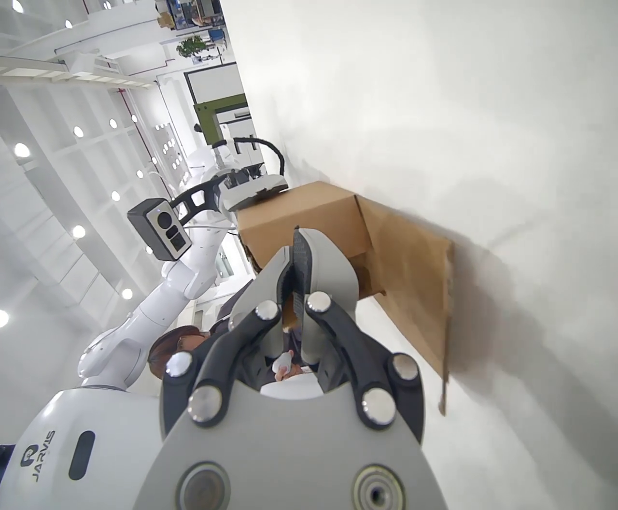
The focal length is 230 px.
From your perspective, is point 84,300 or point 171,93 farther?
point 171,93

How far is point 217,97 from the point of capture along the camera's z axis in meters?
1.38

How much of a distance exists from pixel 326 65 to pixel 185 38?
5857 mm

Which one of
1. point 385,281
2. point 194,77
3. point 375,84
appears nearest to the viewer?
point 375,84

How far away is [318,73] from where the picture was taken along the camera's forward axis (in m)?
0.14

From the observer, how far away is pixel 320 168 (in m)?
0.20

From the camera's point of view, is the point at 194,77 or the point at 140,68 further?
the point at 140,68

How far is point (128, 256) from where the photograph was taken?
16.828 ft

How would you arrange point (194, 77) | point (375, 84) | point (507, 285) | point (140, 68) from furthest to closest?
1. point (140, 68)
2. point (194, 77)
3. point (375, 84)
4. point (507, 285)

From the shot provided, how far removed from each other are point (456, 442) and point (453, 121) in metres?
0.15

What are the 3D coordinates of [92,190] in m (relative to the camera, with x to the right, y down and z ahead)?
(-4.222, -1.125, 4.560)

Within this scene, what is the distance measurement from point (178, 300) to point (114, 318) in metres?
5.49

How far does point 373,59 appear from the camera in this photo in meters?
0.08

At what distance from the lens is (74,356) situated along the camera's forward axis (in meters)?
3.61

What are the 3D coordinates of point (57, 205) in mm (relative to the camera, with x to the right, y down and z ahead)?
(-4528, -748, 4087)

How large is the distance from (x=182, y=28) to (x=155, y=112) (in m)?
2.84

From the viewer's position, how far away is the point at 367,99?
9.8 centimetres

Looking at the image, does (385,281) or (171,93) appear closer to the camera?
(385,281)

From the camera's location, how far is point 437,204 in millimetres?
78

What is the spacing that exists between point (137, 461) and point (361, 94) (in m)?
0.55

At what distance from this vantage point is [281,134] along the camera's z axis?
0.33 metres

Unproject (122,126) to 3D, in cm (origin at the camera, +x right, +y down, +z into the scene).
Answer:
(-453.3, -306.3, 572.3)

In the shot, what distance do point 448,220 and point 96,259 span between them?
6.40 meters
